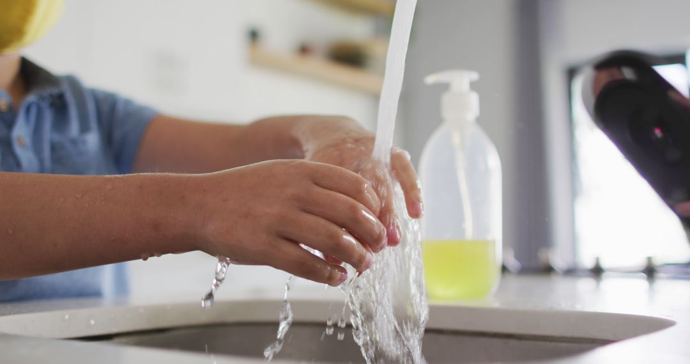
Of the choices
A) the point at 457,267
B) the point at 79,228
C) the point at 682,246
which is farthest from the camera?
the point at 682,246

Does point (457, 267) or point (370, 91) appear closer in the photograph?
point (457, 267)

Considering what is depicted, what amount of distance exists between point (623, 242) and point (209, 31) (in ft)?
7.12

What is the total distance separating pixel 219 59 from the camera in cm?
224

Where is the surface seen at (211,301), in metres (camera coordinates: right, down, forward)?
(-0.11, 0.10, 0.51)

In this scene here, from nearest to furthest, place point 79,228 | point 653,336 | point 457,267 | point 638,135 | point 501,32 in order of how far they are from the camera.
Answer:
point 653,336 → point 79,228 → point 638,135 → point 457,267 → point 501,32

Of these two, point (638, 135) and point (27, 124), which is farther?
point (27, 124)

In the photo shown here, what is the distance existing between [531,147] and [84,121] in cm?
258

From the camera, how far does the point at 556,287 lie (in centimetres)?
86

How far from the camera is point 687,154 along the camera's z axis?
55 centimetres

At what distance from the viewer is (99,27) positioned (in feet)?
6.19

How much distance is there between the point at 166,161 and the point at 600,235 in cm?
264

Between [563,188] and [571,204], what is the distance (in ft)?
0.31

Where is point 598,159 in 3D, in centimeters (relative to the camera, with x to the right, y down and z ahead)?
(129, -11, 313)

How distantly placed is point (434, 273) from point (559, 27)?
110 inches

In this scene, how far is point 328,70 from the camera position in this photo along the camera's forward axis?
3.14m

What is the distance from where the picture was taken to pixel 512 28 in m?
3.31

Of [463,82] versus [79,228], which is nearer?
[79,228]

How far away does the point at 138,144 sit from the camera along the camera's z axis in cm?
102

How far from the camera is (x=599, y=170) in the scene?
123 inches

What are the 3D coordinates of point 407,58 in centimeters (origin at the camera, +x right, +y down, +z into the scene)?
(39, -77, 383)

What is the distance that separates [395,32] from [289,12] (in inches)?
107

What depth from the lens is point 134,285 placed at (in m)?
1.84
